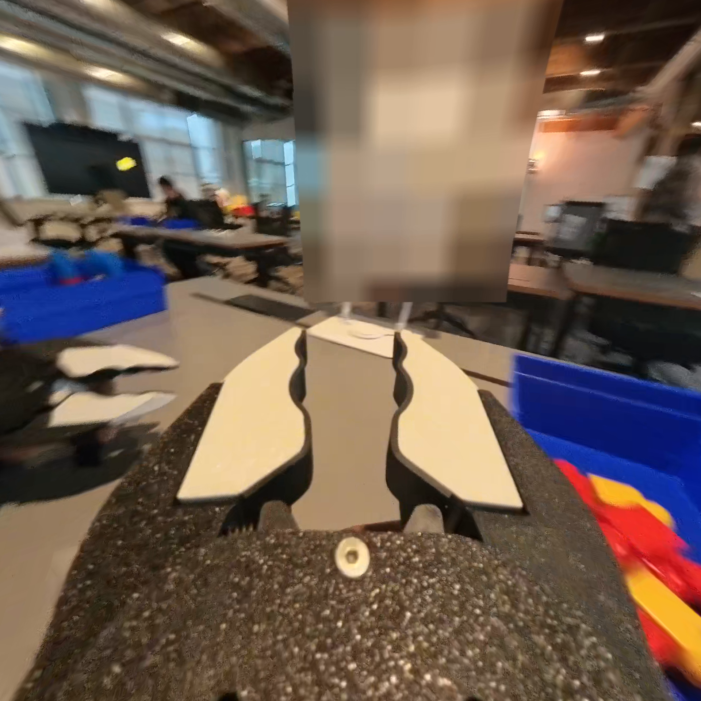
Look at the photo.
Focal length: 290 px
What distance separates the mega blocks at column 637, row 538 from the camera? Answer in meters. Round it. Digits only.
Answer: 0.22
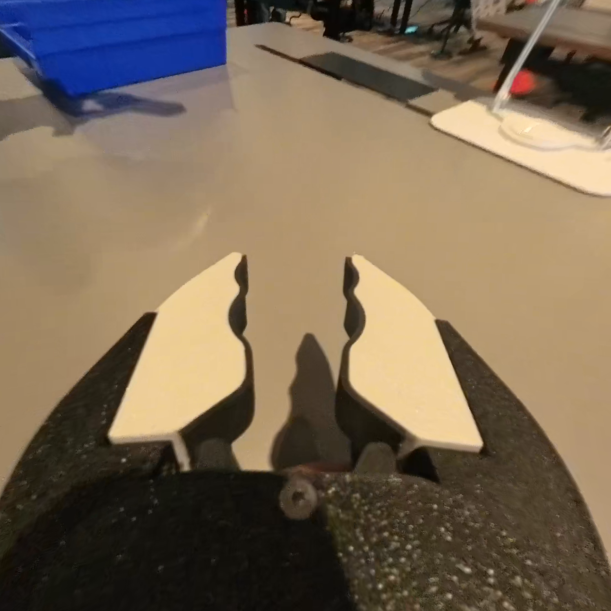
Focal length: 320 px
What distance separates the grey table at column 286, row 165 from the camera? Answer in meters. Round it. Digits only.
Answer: 0.33
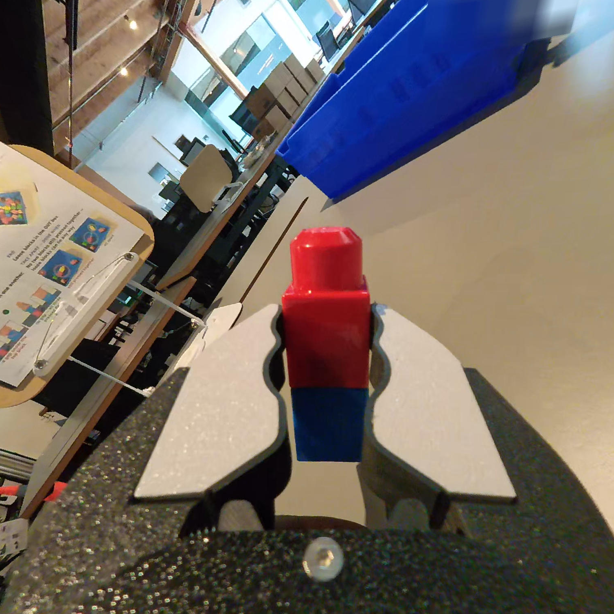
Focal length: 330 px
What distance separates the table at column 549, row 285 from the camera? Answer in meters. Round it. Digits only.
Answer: 0.16
